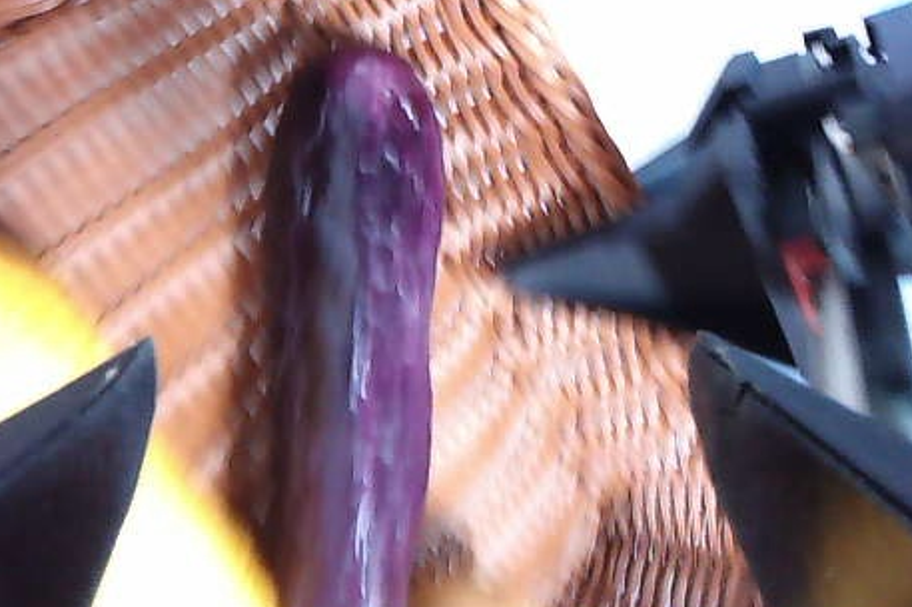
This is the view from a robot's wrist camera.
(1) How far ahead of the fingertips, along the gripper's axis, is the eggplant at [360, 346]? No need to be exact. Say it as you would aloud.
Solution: Eight centimetres
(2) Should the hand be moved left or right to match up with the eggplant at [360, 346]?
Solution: Left
